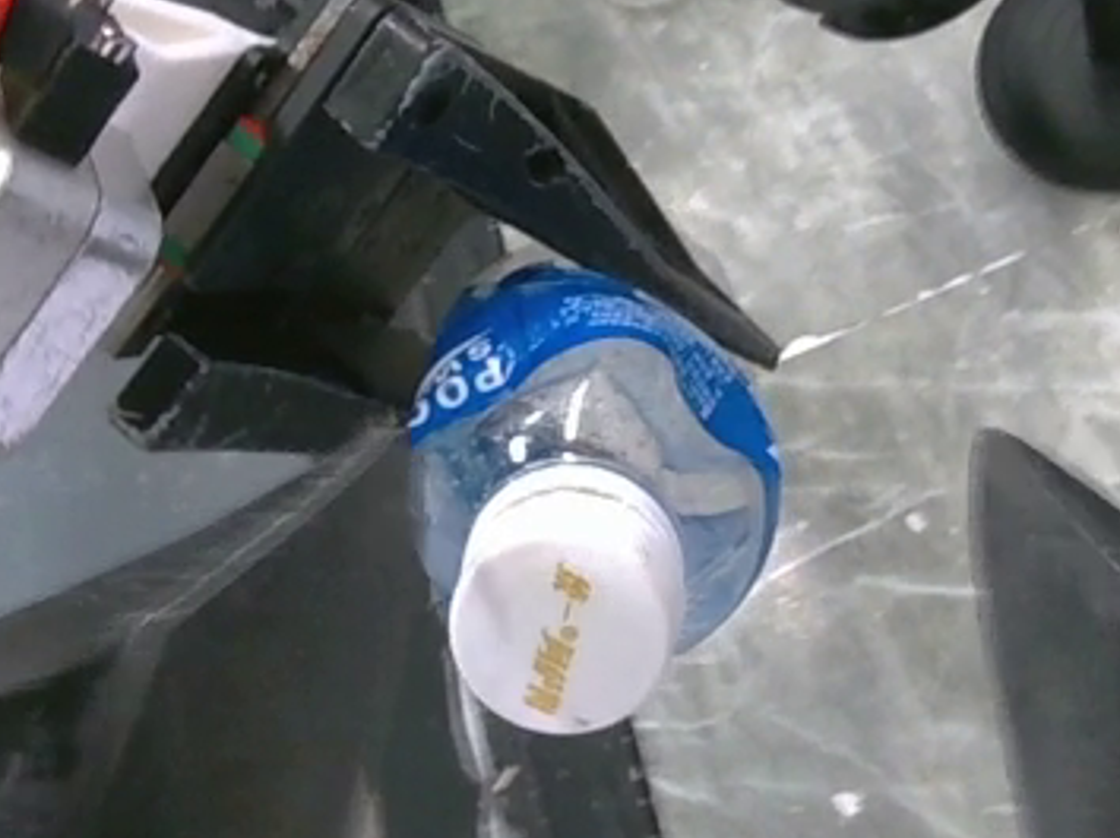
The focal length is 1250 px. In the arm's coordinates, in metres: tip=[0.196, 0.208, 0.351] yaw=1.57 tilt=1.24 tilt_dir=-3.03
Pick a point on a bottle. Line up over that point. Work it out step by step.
Bottle: pixel (593, 444)
Where the gripper would land: (1029, 660)
Gap right in the picture ≈ -0.026 m
Gap up in the picture ≈ 0.009 m
Picture right, in the arm's axes = (cos(yaw), sin(yaw)) = (cos(1.57), sin(1.57)) = (0.001, 1.000)
Picture up, in the arm's axes = (-sin(yaw), cos(yaw)) = (-1.000, 0.001)
Move = gap right * picture right + gap up * picture up = -0.026 * (0.001, 1.000) + 0.009 * (-1.000, 0.001) = (-0.009, -0.026) m
Target = tip + move = (0.196, 0.208) + (-0.009, -0.026) = (0.187, 0.182) m
Distance to move = sqrt((-0.009)^2 + (-0.026)^2) = 0.028 m
Lined up before moving (within 0.02 m)? 0.028 >= 0.02, so no
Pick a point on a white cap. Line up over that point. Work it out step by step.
White cap: pixel (571, 596)
Where the gripper would land: (1029, 660)
Gap right in the picture ≈ -0.021 m
Gap up in the picture ≈ -0.015 m (measured in the arm's xy plane; from this camera angle, the point appears above the landing spot)
Picture right, in the arm's axes = (cos(yaw), sin(yaw)) = (cos(1.57), sin(1.57)) = (0.001, 1.000)
Picture up, in the arm's axes = (-sin(yaw), cos(yaw)) = (-1.000, 0.001)
Move = gap right * picture right + gap up * picture up = -0.021 * (0.001, 1.000) + (-0.015) * (-1.000, 0.001) = (0.015, -0.021) m
Target = tip + move = (0.196, 0.208) + (0.015, -0.021) = (0.211, 0.187) m
Distance to move = sqrt(0.015^2 + (-0.021)^2) = 0.026 m
Lined up before moving (within 0.02 m)? 0.026 >= 0.02, so no
